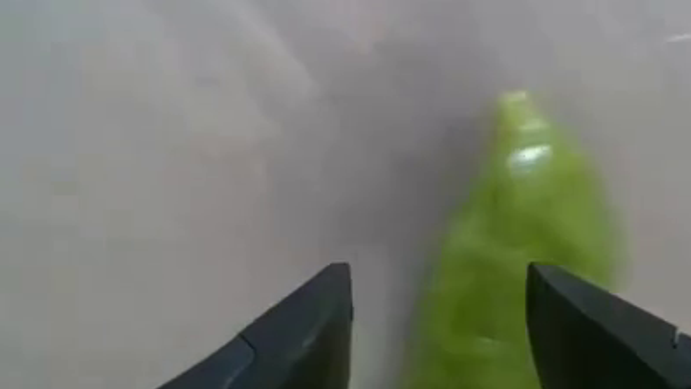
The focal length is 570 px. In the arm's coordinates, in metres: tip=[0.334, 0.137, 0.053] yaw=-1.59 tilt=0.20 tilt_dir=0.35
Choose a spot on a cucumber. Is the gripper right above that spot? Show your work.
Cucumber: at (499, 302)
Spot straight below the gripper: (444, 216)
Offset right in the picture ≈ 0.015 m
Offset up in the picture ≈ -0.022 m
Picture right, in the arm's axes = (cos(yaw), sin(yaw)) = (cos(-1.59), sin(-1.59)) = (-0.019, -1.000)
Picture up, in the arm's axes = (-sin(yaw), cos(yaw)) = (1.000, -0.019)
Move = offset right × picture right + offset up × picture up = 0.015 × (-0.019, -1.000) + (-0.022) × (1.000, -0.019) = (-0.022, -0.015) m
Goal = tip + move = (0.334, 0.137) + (-0.022, -0.015) = (0.312, 0.122) m
Distance to move = √((-0.022)² + (-0.015)²) = 0.027 m
Lined up (within 0.02 m)? 0.027 ≥ 0.02, so no
